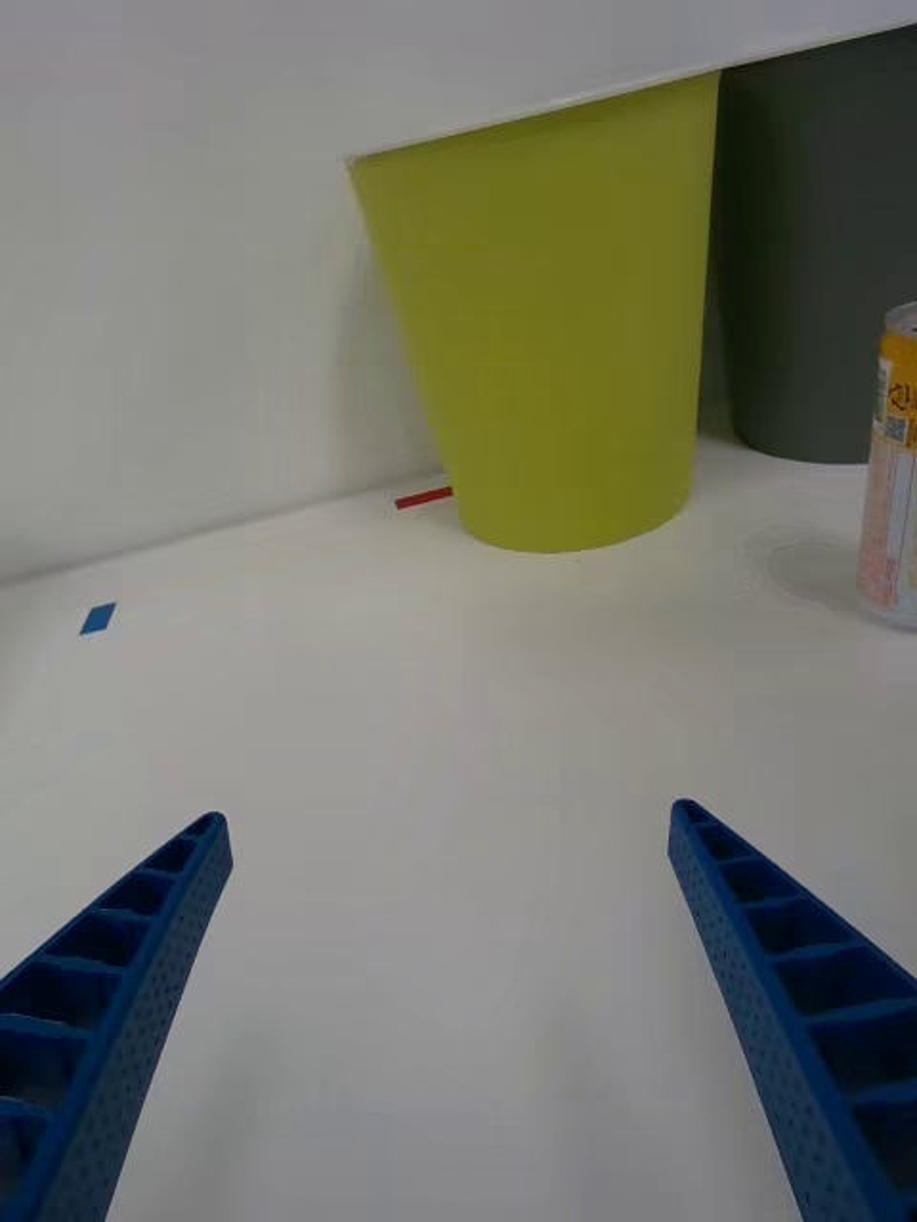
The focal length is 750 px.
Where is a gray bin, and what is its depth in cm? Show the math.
Pixel: (824, 251)
Opposite edges: (814, 50), (814, 461)
Size in pixels = 461 - 50 = 411 px
Actual size ~ 22.6 cm
Depth = focal length * actual size / size in pixels = 750 * 22.6 / 411 = 41.2 cm
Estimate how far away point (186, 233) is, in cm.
48.9
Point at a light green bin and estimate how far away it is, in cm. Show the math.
Pixel: (554, 327)
Opposite edges: (532, 116), (634, 537)
Size in pixels = sqrt((634 - 532)**2 + (537 - 116)**2) = 433 px
Actual size ~ 23.0 cm
Depth = focal length * actual size / size in pixels = 750 * 23.0 / 433 = 39.8 cm
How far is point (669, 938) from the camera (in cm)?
22.4
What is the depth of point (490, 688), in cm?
35.6
